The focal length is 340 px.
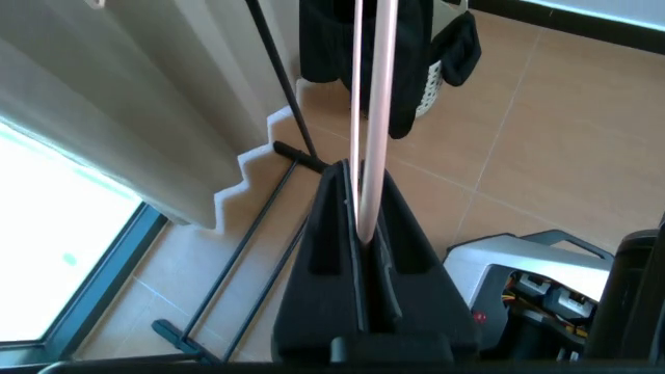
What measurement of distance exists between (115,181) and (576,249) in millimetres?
1123

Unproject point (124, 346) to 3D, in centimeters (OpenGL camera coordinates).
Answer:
(-68.0, -52.5, -110.2)

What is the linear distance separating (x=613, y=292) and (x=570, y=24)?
4.427 ft

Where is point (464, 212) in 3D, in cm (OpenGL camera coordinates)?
(44.2, -8.3, -111.2)

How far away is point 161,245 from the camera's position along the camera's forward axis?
1.227 metres

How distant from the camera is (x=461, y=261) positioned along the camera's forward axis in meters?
0.832

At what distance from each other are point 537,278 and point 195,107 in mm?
1041

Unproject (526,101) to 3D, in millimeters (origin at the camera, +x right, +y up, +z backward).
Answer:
(714, 315, -1229)

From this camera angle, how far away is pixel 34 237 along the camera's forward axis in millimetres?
947

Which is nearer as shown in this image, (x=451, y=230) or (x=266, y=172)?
(x=451, y=230)

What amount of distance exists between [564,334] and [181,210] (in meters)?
1.027

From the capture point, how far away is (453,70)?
1033 mm

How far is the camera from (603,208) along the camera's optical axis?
104.7cm

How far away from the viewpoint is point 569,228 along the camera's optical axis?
104.1 centimetres

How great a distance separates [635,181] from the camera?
1.061 metres

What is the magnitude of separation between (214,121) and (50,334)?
0.883 meters

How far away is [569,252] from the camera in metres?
0.810

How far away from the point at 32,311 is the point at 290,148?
0.963m

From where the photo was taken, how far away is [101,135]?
2.399ft

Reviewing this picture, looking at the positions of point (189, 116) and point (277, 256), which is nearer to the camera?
point (189, 116)

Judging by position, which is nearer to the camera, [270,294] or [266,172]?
[270,294]
